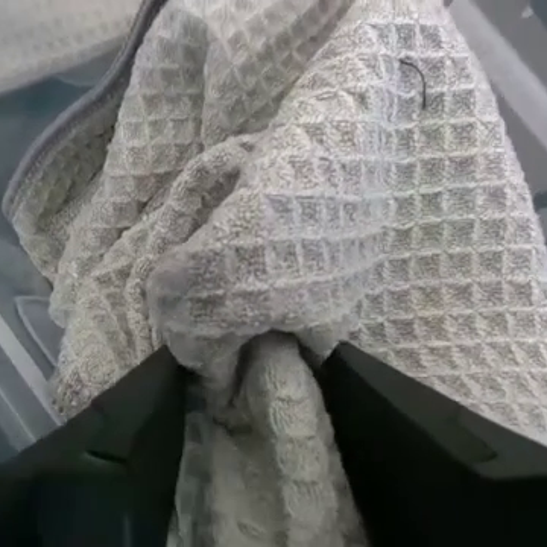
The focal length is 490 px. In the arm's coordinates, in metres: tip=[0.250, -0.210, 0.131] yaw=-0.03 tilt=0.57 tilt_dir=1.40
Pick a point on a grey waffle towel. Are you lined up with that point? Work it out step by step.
Grey waffle towel: at (333, 260)
Going straight down, the gripper lands at: (261, 359)
Error right in the picture ≈ 0.008 m
Error up in the picture ≈ 0.015 m
Picture right, in the arm's axes = (cos(yaw), sin(yaw)) = (cos(-0.03), sin(-0.03)) = (1.000, -0.030)
Picture up, in the arm's axes = (-sin(yaw), cos(yaw)) = (0.030, 1.000)
Move = error right × picture right + error up × picture up = 0.008 × (1.000, -0.030) + 0.015 × (0.030, 1.000) = (0.008, 0.015) m
New position = tip + move = (0.250, -0.210) + (0.008, 0.015) = (0.258, -0.195) m
Distance to move = √(0.008² + 0.015²) = 0.017 m
Lined up (within 0.02 m)? 0.017 < 0.02, so yes
